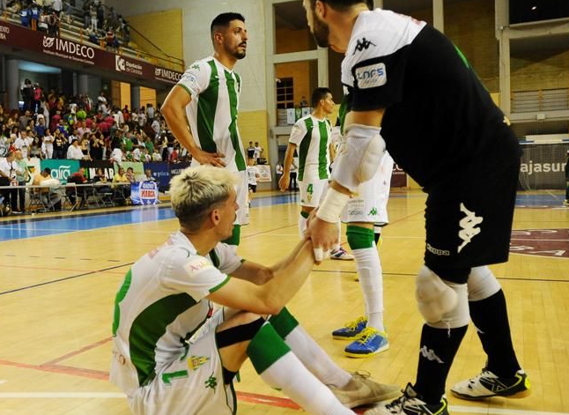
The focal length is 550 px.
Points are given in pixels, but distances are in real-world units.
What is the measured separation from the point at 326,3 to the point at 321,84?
2631cm

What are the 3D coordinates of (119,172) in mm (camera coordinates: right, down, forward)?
(-5775, -1234, 19042)

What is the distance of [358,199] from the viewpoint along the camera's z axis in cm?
347

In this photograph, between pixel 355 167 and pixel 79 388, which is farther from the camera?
pixel 79 388

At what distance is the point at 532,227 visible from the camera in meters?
9.09

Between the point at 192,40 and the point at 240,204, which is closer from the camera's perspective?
the point at 240,204

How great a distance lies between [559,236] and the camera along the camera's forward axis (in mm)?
7877

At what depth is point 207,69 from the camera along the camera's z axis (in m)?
3.39

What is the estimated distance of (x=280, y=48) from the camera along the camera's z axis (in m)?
32.8

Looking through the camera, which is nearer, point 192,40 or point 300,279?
point 300,279

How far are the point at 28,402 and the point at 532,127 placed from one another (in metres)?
26.2

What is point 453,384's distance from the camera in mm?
2595

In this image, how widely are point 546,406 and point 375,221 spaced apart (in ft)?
4.88

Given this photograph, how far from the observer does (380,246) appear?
7.58m

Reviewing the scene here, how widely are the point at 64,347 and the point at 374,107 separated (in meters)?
2.48

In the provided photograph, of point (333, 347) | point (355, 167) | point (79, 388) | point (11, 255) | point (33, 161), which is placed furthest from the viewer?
point (33, 161)

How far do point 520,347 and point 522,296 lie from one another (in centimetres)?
132

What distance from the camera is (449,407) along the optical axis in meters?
2.38

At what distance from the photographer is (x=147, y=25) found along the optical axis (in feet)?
99.7

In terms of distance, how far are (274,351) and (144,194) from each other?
1752 cm

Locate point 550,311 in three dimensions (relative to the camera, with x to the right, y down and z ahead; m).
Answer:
(1.85, 0.72, 3.87)

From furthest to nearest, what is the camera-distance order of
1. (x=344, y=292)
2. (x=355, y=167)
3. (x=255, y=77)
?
(x=255, y=77) > (x=344, y=292) > (x=355, y=167)

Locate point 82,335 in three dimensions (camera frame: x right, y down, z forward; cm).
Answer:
(-132, 83, 356)
